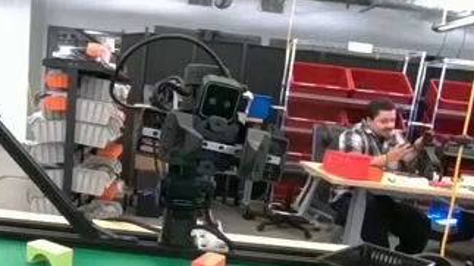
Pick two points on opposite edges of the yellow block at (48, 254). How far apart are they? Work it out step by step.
Actual size: about 7.0 cm
Edge pixels: (26, 247), (72, 263)
Apparent size = sqrt((72 - 26)^2 + (263 - 247)^2) = 49 px
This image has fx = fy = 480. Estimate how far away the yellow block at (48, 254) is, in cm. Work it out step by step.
Depth = focal length * actual size / apparent size = 480 * 7.0 / 49 = 68.6 cm
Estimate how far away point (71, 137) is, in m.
2.81
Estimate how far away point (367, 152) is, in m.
2.79
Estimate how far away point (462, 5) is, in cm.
465.3
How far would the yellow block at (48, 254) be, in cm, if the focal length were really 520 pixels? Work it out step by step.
Depth = focal length * actual size / apparent size = 520 * 7.0 / 49 = 74.3 cm
